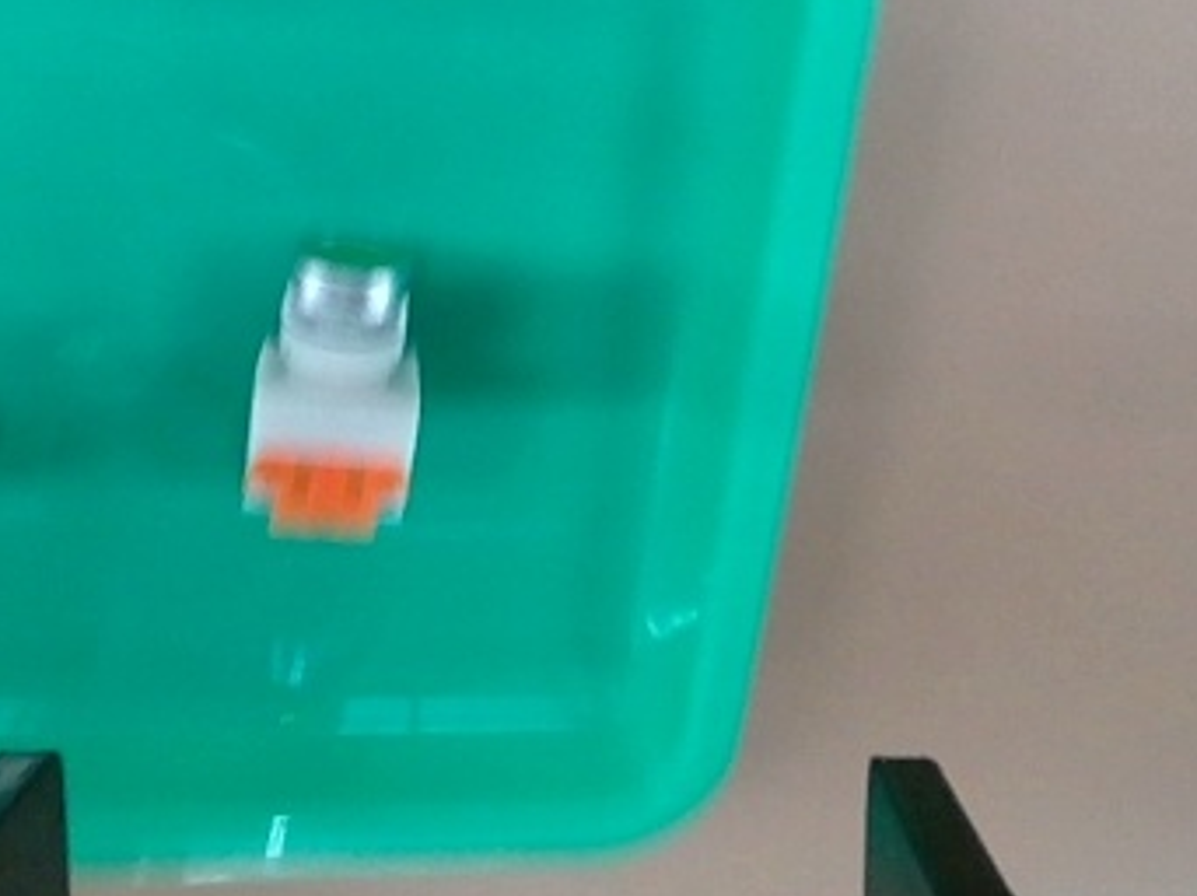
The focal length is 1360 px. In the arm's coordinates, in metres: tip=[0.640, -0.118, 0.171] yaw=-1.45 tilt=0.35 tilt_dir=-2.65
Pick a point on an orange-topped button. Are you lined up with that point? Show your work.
Orange-topped button: pixel (341, 418)
Where the gripper would land: (415, 258)
Offset right in the picture ≈ -0.019 m
Offset up in the picture ≈ -0.023 m
Picture right, in the arm's axes = (cos(yaw), sin(yaw)) = (cos(-1.45), sin(-1.45)) = (0.121, -0.993)
Picture up, in the arm's axes = (-sin(yaw), cos(yaw)) = (0.993, 0.121)
Move = offset right * picture right + offset up * picture up = -0.019 * (0.121, -0.993) + (-0.023) * (0.993, 0.121) = (-0.025, 0.016) m
Goal = tip + move = (0.640, -0.118) + (-0.025, 0.016) = (0.615, -0.102) m
Distance to move = sqrt((-0.025)^2 + 0.016^2) = 0.030 m
Lined up (within 0.02 m)? 0.030 >= 0.02, so no
